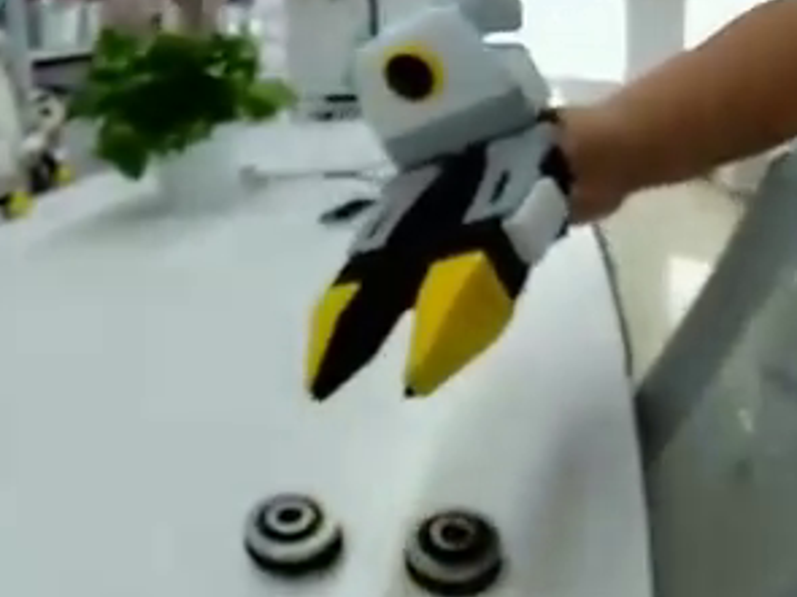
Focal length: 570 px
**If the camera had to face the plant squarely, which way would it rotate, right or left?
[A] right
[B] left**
[B]

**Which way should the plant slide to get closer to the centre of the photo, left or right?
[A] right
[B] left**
[A]

